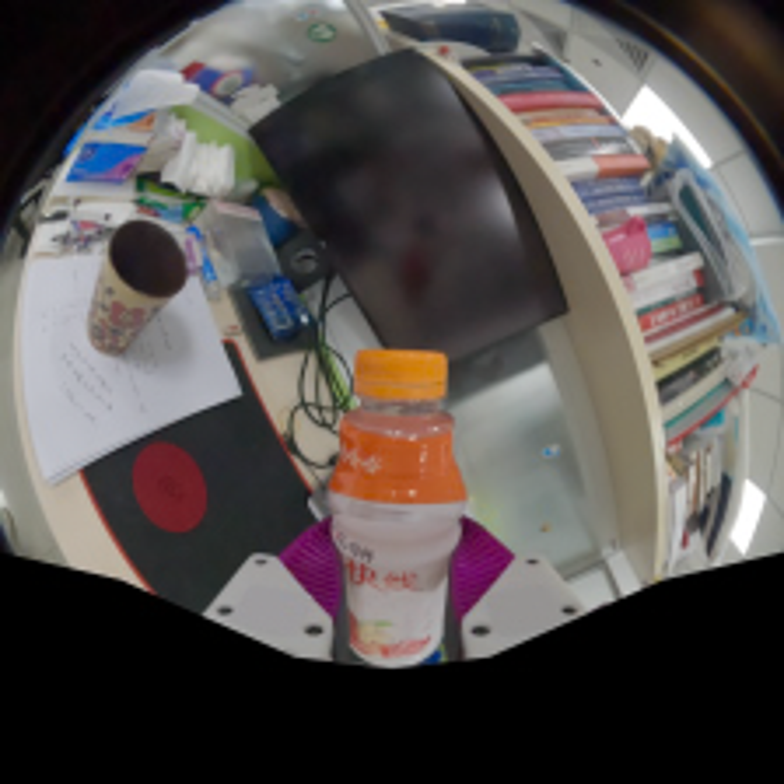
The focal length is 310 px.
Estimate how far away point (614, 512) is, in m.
0.55
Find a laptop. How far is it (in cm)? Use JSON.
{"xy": [414, 204], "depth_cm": 38.9}
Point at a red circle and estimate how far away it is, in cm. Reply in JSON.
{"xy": [197, 488], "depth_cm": 24.6}
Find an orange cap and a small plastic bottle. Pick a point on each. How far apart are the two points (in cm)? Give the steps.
Orange cap: pixel (404, 372), depth ≈ 10.3 cm
Small plastic bottle: pixel (400, 509), depth ≈ 9.5 cm
Difference across the image ≈ 4.5 cm
Depth difference = 10.3 - 9.5 = 0.8 cm
Straight-line distance = √(difference across the image² + depth difference²) = √(4.5² + 0.8²) = 4.6 cm
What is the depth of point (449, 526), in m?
0.10
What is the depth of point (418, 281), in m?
0.45
